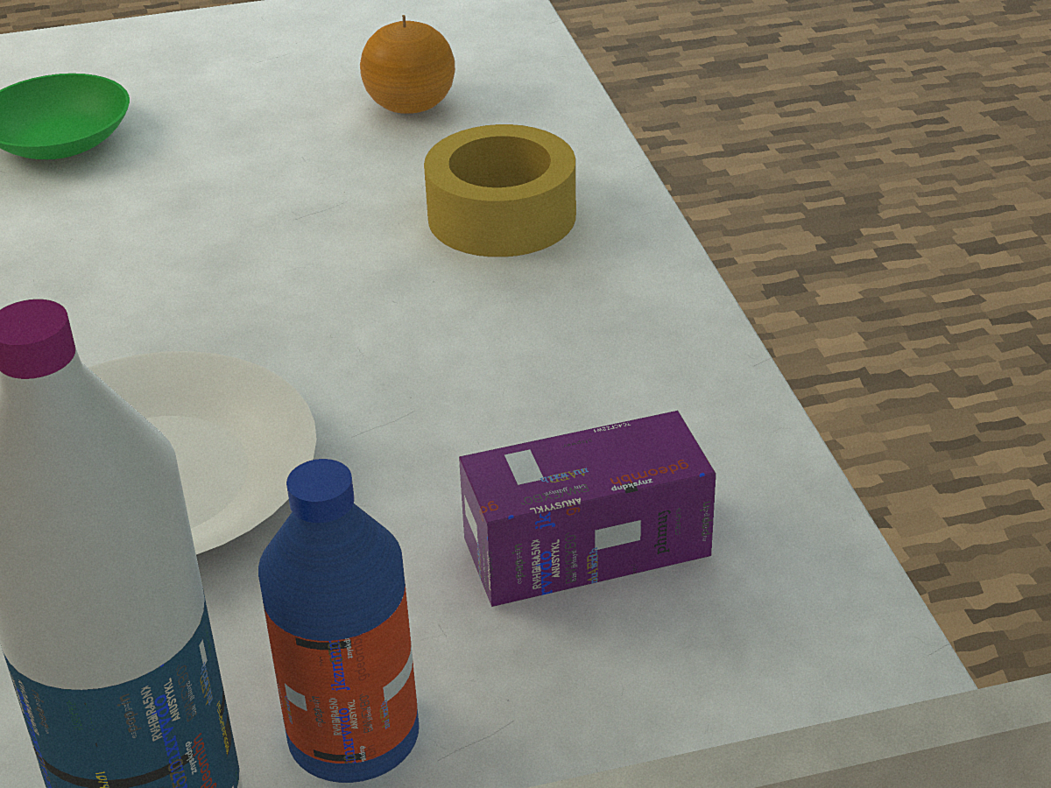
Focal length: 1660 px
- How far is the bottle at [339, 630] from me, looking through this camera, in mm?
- 776 millimeters
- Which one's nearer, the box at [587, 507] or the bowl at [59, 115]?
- the box
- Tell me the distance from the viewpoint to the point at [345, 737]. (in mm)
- 821 millimeters
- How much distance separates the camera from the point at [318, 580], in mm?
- 767 millimeters
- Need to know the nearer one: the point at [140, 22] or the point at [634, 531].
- the point at [634, 531]
